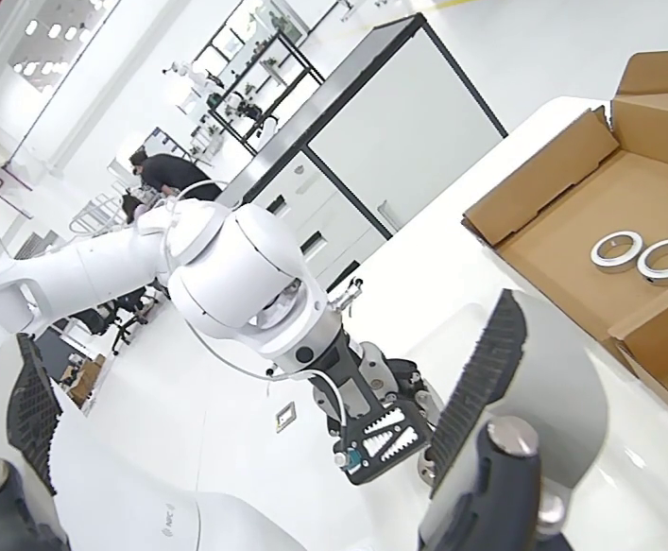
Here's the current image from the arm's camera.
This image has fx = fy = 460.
Quick one: the spot at x=450, y=249 nearer the lens than the spot at x=262, y=531?
1: Yes
2: No
Answer:
2
Quick one: depth of the spot at x=231, y=468?
1: 3933 millimeters
2: 2080 millimeters
Answer:
2
please estimate depth for the spot at x=556, y=162
1: 649 millimeters
2: 302 millimeters
Answer:
1
I'm checking: the spot at x=69, y=84 further than 11000 millimeters from the camera?
1: Yes
2: No
Answer:
2
